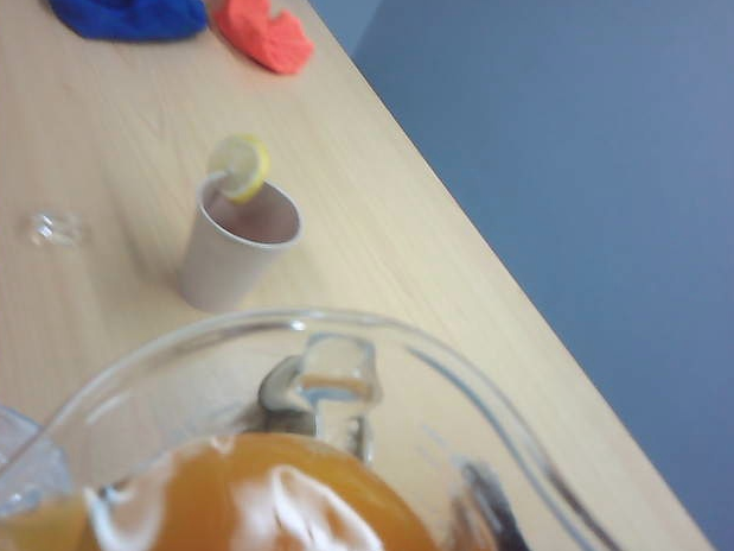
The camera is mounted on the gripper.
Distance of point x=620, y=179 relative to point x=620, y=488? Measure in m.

Approx. 1.30 m.

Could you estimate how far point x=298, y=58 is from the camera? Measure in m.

Approx. 0.77 m.

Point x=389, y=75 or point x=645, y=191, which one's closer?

Point x=645, y=191.

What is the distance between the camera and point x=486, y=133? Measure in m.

Approx. 1.99 m.

